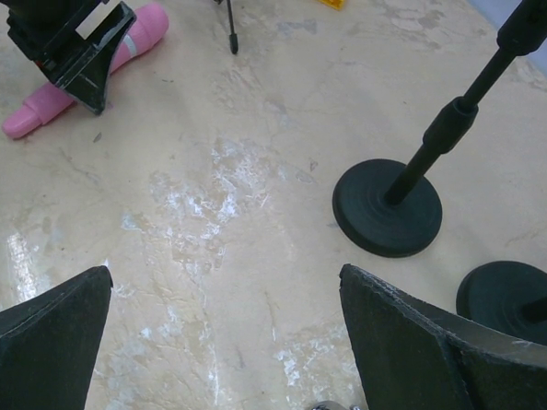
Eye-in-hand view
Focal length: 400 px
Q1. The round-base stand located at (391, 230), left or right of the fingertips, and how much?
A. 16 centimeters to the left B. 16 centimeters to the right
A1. B

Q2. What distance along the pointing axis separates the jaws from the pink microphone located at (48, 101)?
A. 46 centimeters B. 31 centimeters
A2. B

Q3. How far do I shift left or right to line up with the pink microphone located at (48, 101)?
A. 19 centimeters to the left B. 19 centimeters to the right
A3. A

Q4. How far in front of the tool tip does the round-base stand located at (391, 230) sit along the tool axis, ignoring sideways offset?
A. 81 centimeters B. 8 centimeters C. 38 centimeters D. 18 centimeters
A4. D

